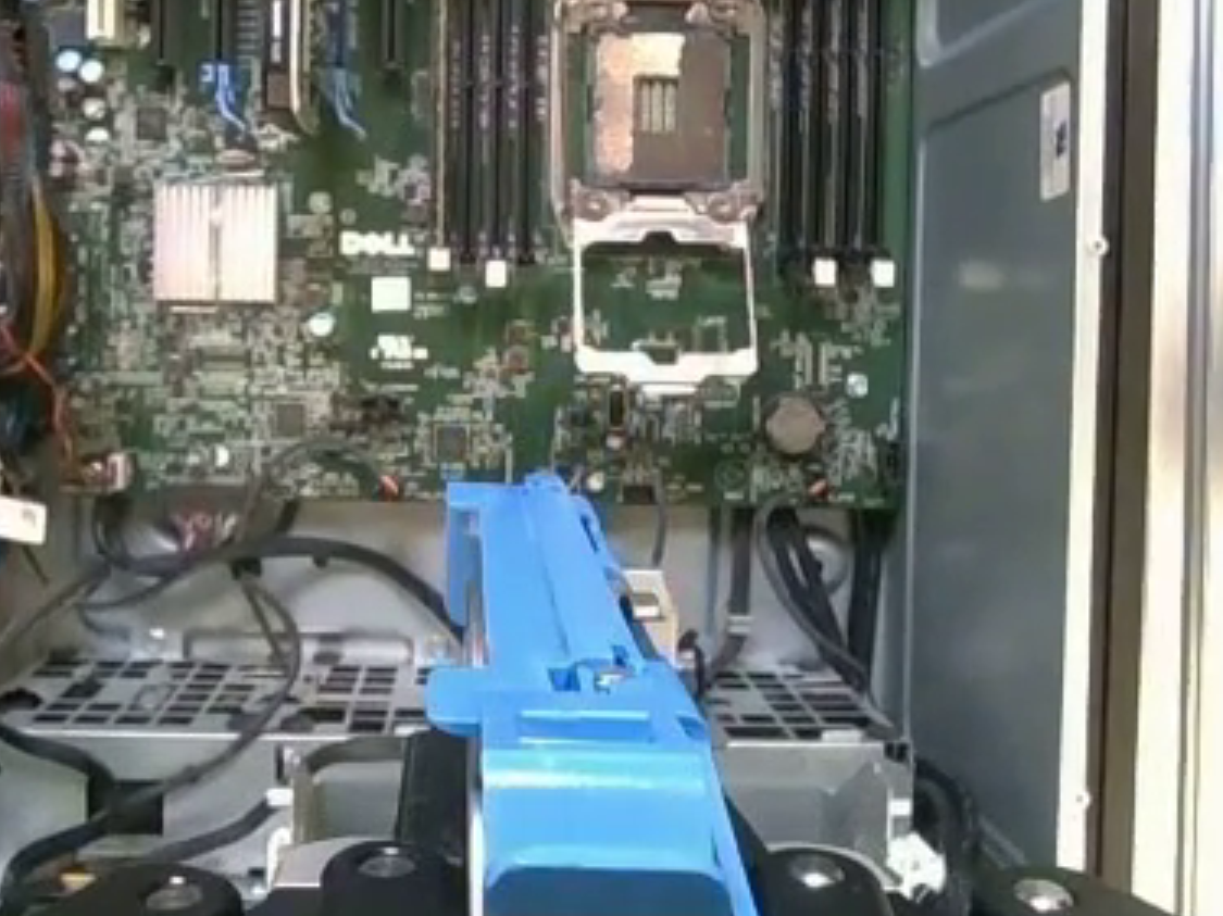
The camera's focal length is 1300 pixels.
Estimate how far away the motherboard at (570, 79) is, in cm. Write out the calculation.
Real size: about 31.2 cm
Edge pixels: (52, 74), (909, 83)
Size in pixels = sqrt((909 - 52)^2 + (83 - 74)^2) = 857 px
Depth = focal length * real size / size in pixels = 1300 * 31.2 / 857 = 47.3 cm
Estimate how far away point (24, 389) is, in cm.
43.8
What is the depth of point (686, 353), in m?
0.458
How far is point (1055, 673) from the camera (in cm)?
33.7
